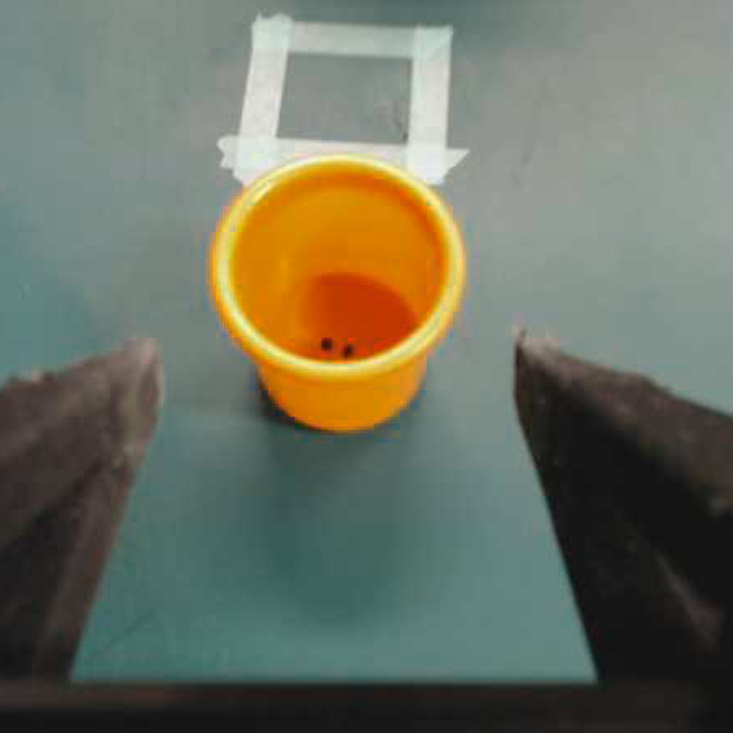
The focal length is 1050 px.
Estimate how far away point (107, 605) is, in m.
0.261
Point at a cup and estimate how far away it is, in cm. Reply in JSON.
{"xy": [338, 254], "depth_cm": 28.7}
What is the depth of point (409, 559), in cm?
26.5
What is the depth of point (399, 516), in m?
0.270
